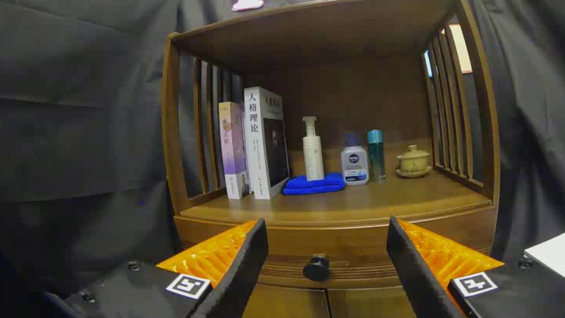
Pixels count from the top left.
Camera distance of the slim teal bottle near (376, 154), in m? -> Approx. 0.588 m
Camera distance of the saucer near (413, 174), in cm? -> Approx. 55.1 cm
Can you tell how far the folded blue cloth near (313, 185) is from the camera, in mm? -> Approx. 574 mm
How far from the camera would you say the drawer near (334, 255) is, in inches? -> Approx. 14.3 in
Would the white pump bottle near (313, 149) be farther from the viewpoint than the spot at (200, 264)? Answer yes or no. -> Yes
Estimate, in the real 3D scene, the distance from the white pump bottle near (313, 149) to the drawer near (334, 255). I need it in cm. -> Approx. 33.1 cm
